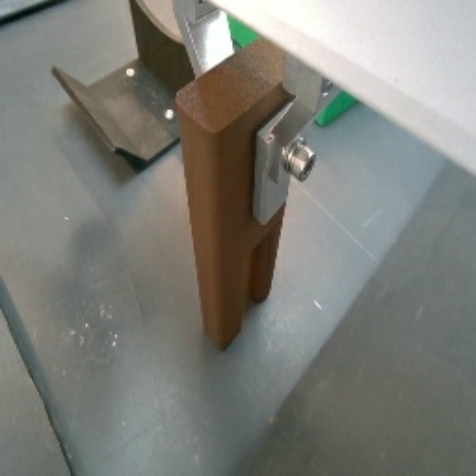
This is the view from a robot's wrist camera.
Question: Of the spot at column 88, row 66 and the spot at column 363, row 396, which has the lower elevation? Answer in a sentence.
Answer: Of the spot at column 88, row 66 and the spot at column 363, row 396, the spot at column 88, row 66 is lower.

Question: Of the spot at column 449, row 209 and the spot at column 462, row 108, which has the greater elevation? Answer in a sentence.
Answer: Of the spot at column 449, row 209 and the spot at column 462, row 108, the spot at column 462, row 108 is higher.

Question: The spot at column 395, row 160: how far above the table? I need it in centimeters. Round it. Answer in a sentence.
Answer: Measured up from the table, the spot at column 395, row 160 is at 0 centimetres.

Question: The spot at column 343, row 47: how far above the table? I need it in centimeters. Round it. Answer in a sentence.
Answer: Measured up from the table, the spot at column 343, row 47 is at 18 centimetres.

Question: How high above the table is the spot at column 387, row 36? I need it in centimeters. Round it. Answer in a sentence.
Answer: Measured up from the table, the spot at column 387, row 36 is at 19 centimetres.

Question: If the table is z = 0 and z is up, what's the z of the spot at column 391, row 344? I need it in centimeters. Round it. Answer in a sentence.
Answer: The spot at column 391, row 344 is 4 centimetres above the table.

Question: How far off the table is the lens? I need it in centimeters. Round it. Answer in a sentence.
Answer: The lens's height over the table is 22 centimetres.

